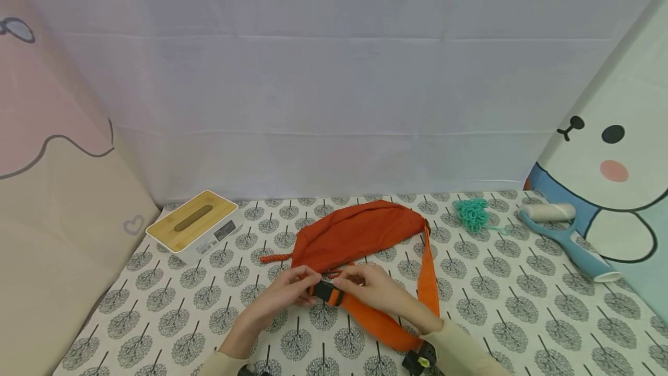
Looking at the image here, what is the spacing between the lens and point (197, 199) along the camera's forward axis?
58.8 centimetres

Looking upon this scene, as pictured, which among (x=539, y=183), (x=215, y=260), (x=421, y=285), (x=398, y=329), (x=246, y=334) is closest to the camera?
(x=246, y=334)

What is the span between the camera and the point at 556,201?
0.616 metres

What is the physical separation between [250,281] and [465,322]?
1.319 feet

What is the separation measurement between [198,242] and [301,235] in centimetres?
21.2

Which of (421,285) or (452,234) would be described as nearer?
(421,285)

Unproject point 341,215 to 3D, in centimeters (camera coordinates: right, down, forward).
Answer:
(1.3, 6.7, 55.6)

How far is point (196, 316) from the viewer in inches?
17.61

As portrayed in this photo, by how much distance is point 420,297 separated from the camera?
45.3cm

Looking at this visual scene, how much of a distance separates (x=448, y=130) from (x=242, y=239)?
529 mm

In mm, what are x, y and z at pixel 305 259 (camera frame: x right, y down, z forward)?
(-59, 158, 493)

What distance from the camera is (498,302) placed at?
0.453 meters

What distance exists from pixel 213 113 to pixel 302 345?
0.484 m

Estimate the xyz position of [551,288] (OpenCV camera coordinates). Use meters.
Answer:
(0.408, 0.210, 0.470)

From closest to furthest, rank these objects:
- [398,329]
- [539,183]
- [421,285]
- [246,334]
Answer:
[246,334], [398,329], [421,285], [539,183]

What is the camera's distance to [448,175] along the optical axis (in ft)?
2.033

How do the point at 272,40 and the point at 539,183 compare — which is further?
the point at 539,183

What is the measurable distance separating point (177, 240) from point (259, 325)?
10.80 inches

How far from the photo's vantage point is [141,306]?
461mm

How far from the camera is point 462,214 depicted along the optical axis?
568mm

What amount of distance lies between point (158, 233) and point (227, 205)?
0.468ft

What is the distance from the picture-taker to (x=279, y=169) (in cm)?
59.4

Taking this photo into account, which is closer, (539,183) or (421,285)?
(421,285)
